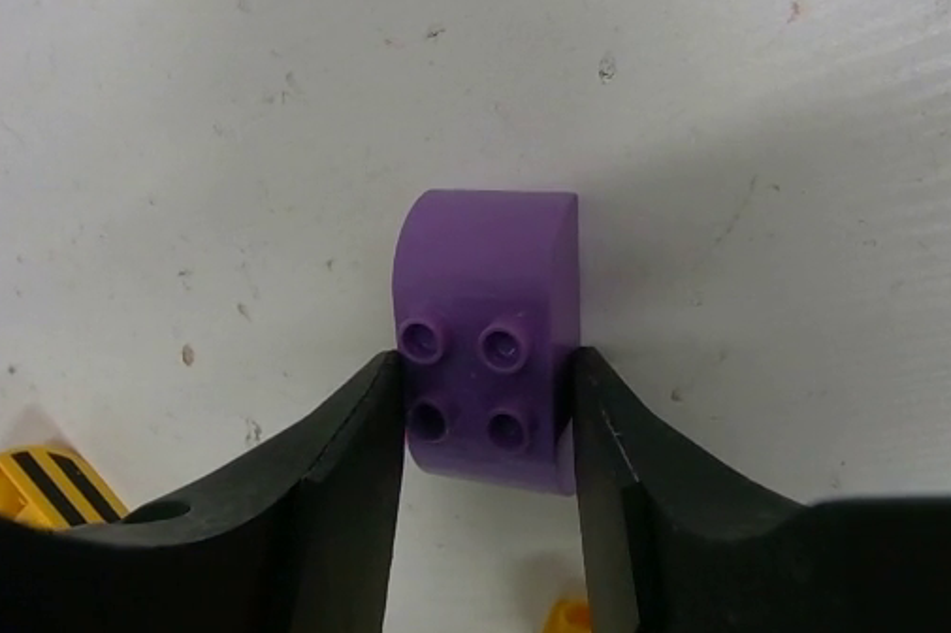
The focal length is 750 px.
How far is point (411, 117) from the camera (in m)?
0.147
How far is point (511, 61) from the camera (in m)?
0.137
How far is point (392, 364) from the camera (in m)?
0.133
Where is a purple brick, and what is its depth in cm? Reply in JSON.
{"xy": [486, 277], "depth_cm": 13.0}
